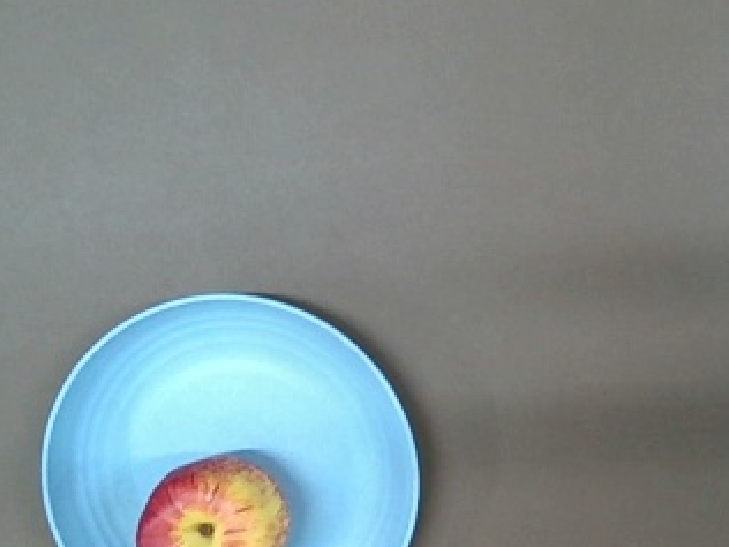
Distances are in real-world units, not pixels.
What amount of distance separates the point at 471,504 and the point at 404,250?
144mm

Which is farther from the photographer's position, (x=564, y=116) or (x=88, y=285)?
(x=88, y=285)

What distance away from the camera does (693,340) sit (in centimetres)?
46.4

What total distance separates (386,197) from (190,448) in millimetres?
174

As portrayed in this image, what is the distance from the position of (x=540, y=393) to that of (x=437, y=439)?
6.2 cm

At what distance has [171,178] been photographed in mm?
490

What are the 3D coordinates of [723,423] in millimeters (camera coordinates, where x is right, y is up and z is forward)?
(196, -81, 465)

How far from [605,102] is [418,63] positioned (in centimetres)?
9.9

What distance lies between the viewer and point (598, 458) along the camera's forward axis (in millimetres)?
474

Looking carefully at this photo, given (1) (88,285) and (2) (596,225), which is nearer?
(2) (596,225)

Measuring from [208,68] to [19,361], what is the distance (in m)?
0.189

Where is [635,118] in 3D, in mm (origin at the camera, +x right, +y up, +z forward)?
(142, 81, 461)

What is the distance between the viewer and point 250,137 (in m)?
0.484

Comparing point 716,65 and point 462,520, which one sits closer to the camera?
point 716,65

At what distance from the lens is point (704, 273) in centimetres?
46.2

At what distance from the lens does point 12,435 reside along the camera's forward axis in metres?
0.509

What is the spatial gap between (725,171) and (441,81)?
0.156m

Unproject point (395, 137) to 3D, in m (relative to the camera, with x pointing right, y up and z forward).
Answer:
(0.017, 0.070, 0.475)

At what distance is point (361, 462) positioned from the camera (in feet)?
1.582

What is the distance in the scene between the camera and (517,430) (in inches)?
18.82

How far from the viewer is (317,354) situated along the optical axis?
479 mm
